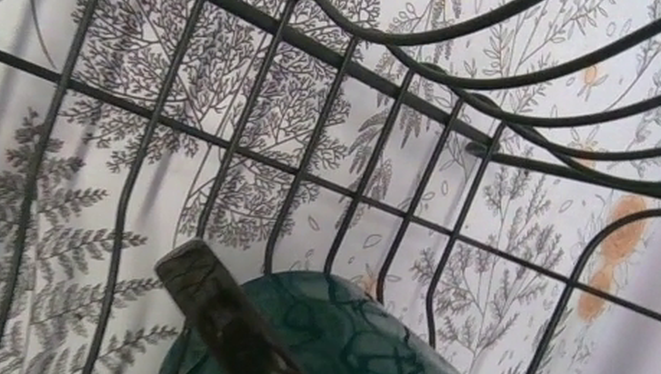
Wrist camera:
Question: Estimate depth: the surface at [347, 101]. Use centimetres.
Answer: 23.3 cm

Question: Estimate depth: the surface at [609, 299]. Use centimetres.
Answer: 38.3 cm

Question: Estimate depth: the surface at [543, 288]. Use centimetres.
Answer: 33.9 cm

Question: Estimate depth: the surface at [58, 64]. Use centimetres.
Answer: 16.7 cm

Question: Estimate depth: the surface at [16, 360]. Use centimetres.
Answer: 17.7 cm

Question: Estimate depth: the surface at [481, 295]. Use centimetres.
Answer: 31.0 cm

